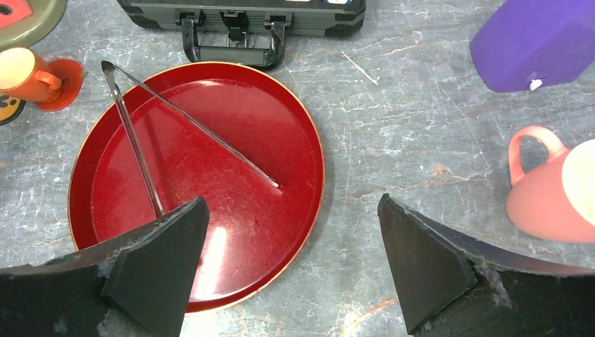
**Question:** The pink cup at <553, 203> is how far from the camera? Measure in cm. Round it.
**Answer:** Estimated at 25 centimetres.

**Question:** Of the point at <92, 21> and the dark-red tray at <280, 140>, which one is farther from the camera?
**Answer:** The point at <92, 21> is more distant.

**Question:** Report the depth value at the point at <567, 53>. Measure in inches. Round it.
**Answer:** 13 inches, roughly.

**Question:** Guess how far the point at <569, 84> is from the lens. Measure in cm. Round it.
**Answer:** 37 centimetres.

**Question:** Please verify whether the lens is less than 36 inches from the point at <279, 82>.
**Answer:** Yes.

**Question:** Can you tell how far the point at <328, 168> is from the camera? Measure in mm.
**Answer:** About 364 millimetres from the camera.

